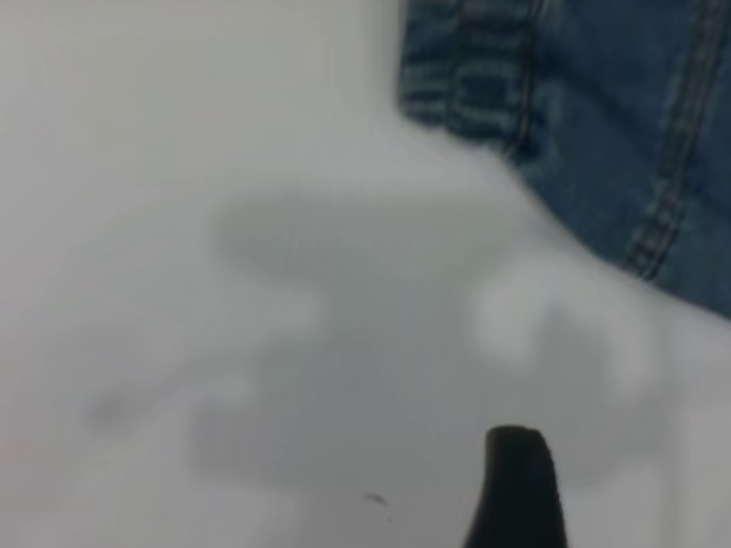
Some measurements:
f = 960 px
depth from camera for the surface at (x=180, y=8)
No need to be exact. 0.31 meters
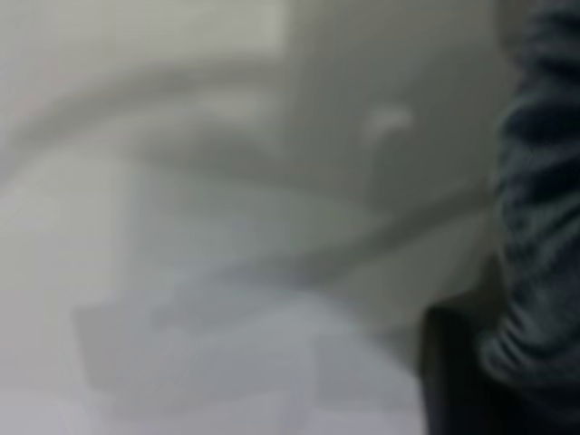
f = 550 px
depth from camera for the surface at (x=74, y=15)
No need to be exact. 0.10 meters
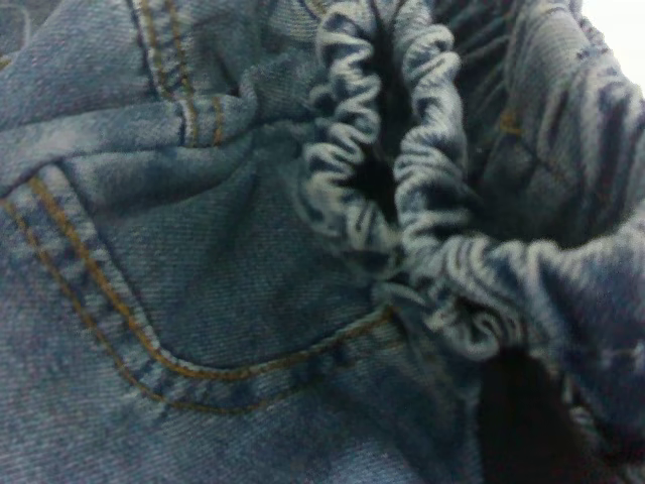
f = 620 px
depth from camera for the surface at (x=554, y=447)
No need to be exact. 0.09 meters
